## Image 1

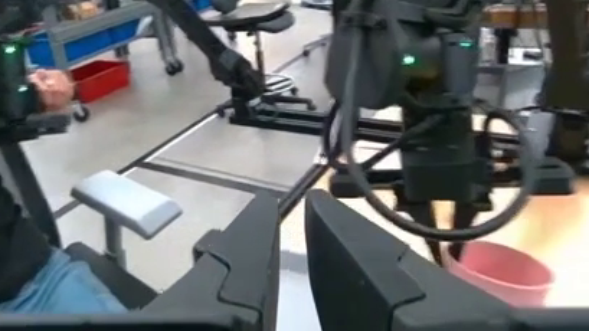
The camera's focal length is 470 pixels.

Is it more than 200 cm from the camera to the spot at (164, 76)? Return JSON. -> {"result": true}
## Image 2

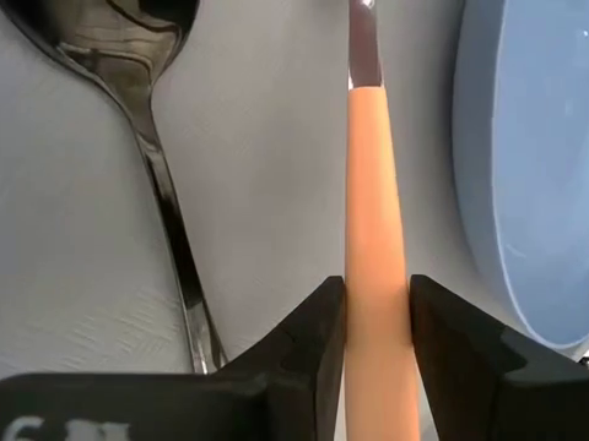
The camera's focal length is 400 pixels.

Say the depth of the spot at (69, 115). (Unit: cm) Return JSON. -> {"result_cm": 8}
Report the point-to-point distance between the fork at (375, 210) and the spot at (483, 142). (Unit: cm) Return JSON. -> {"result_cm": 7}
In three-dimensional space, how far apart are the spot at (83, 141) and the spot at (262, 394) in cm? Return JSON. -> {"result_cm": 7}
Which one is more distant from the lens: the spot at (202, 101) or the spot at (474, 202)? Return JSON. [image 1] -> {"result": "spot at (202, 101)"}
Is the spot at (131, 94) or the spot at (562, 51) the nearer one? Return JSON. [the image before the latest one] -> {"result": "spot at (562, 51)"}
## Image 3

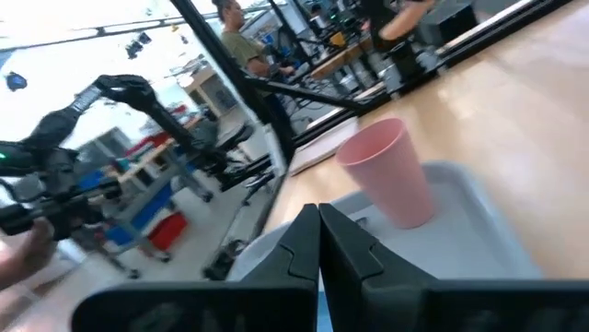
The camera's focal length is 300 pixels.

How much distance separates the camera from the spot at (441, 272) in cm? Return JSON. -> {"result_cm": 27}
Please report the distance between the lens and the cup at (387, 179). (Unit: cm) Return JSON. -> {"result_cm": 30}
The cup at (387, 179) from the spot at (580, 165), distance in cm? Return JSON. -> {"result_cm": 17}
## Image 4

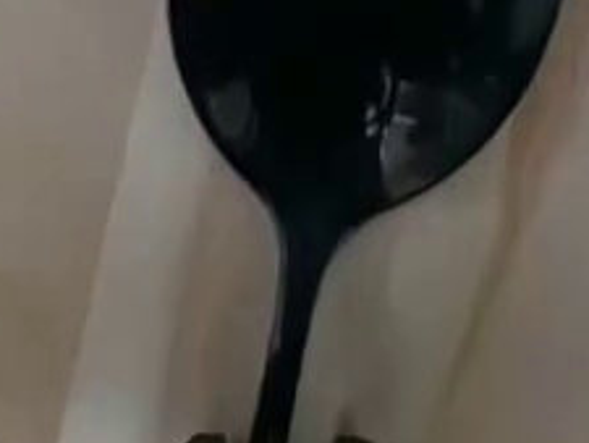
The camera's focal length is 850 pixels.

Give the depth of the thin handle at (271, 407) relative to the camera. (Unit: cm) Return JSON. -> {"result_cm": 11}
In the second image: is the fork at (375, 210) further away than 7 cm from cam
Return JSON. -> {"result": true}
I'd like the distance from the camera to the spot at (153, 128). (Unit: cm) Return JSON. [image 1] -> {"result_cm": 326}
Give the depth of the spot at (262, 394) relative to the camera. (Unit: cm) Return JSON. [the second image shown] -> {"result_cm": 4}
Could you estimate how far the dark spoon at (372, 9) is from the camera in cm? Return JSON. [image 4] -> {"result_cm": 10}
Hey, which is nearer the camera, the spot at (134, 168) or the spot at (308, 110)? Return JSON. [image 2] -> {"result": "spot at (134, 168)"}
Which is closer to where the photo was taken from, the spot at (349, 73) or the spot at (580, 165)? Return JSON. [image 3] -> {"result": "spot at (580, 165)"}
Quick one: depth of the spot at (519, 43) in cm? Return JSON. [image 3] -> {"result_cm": 54}
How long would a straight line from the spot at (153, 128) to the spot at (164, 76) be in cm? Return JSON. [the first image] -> {"result_cm": 121}
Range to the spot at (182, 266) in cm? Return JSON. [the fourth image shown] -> {"result_cm": 11}
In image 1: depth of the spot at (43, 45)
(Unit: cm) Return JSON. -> {"result_cm": 322}
